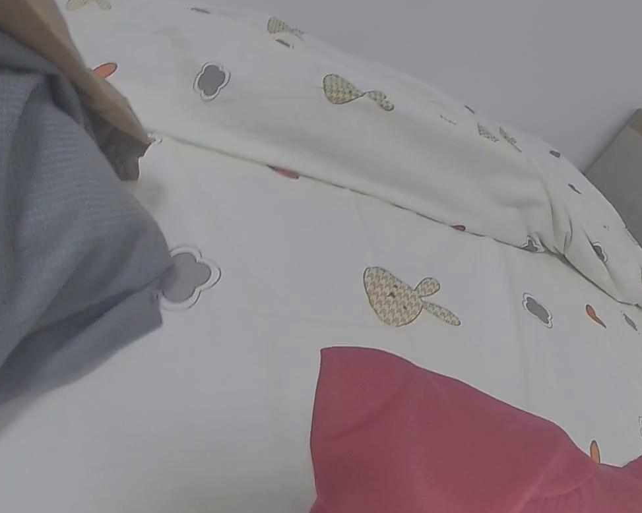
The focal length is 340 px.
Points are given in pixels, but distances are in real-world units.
Between the point at (606, 95) and the point at (196, 194), the distance is 1.263 m.
From where the picture was taken, the point at (606, 95) is about 0.870 m away.
Measured from the camera, the farther of the point at (566, 67) and the point at (599, 230) is the point at (566, 67).
